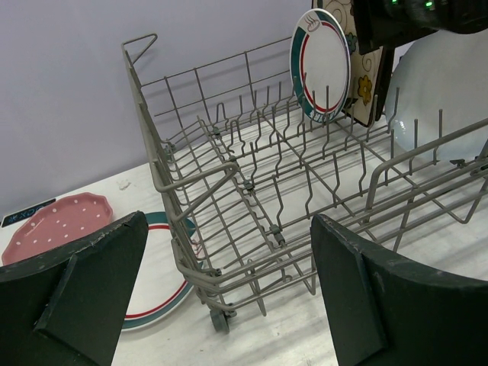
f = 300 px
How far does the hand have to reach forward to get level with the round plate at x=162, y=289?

approx. 3 inches

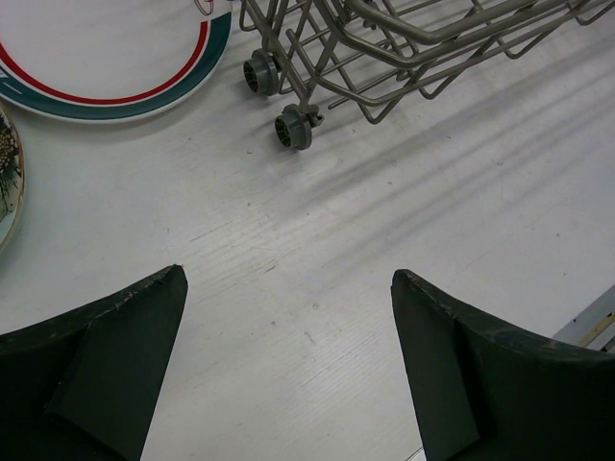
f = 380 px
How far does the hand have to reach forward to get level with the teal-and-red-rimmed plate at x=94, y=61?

approx. 8 inches

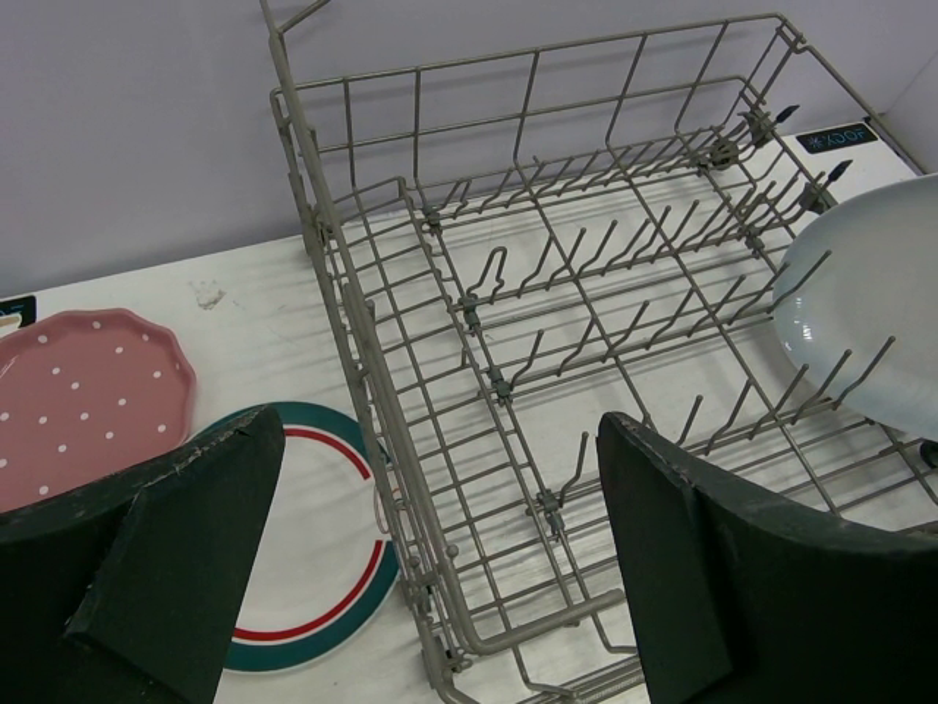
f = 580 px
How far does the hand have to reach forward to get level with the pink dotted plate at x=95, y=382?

approx. 8 inches

